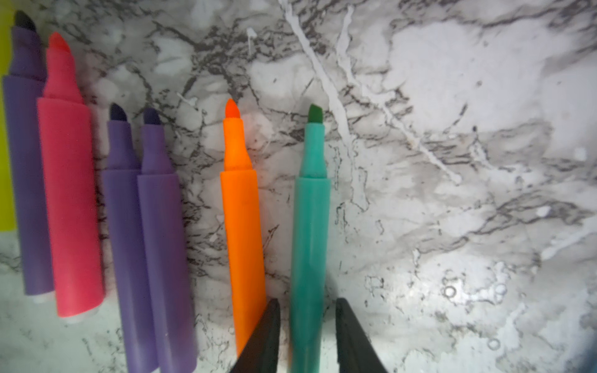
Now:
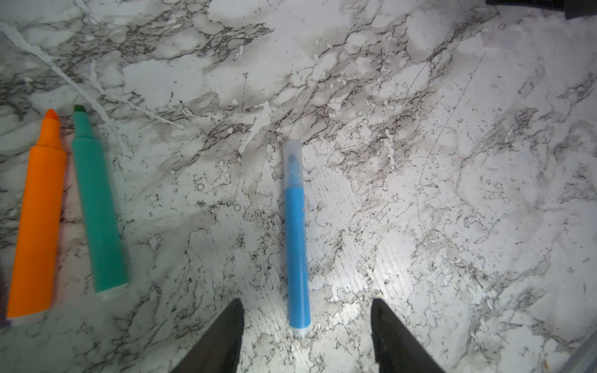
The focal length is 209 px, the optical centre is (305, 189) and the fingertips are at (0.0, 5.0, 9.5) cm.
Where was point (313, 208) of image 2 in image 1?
out of view
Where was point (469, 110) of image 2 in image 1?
out of view
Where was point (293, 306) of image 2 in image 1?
out of view
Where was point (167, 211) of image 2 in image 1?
[389, 309]
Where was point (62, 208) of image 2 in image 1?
[263, 254]
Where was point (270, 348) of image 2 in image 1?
out of view
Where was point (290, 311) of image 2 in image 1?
out of view
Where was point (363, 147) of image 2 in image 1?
out of view
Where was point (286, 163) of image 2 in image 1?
out of view
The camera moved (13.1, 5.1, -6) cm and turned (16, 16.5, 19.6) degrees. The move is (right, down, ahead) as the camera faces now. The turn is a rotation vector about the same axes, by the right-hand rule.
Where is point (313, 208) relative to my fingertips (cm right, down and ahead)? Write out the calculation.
Match in image 1: out of view, so can't triangulate
Depth ≈ 17.1 cm
Right of the camera = (x − centre x) × depth / focal length = (313 − 305) × 17.1 / 209 = 0.7 cm
Down from the camera = (y − centre y) × depth / focal length = (208 − 189) × 17.1 / 209 = 1.6 cm
From the fingertips = (right, down, depth) − fingertips = (0.7, 1.6, 17.1) − (0.0, 5.0, 9.5) = (0.7, -3.4, 7.6) cm
Would the fingertips close on that exact spot? no
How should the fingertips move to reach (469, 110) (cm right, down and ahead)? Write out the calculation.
Match in image 1: out of view, so can't triangulate
Depth ≈ 22.0 cm
Right of the camera ≈ 17.4 cm
Down from the camera ≈ -7.9 cm
From the fingertips = (right, down, depth) − fingertips = (17.4, -7.9, 22.0) − (0.0, 5.0, 9.5) = (17.4, -12.9, 12.5) cm
Would the fingertips close on that exact spot? no
